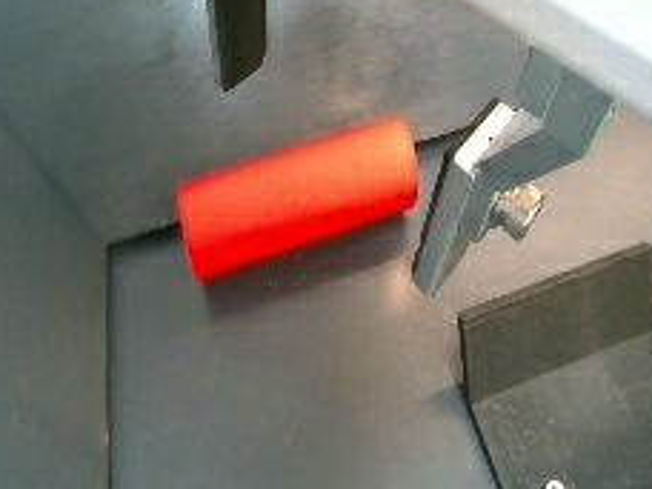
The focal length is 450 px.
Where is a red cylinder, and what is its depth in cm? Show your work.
Pixel: (301, 195)
Endpoints: (185, 234), (416, 160)
Apparent size = √((416 − 185)² + (234 − 160)²) = 243 px
Real size ≈ 14.8 cm
Depth = focal length × real size ÷ apparent size = 450 × 14.8 ÷ 243 = 27.4 cm
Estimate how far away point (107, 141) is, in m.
0.305
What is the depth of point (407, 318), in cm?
28.4
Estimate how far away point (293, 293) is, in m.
0.298
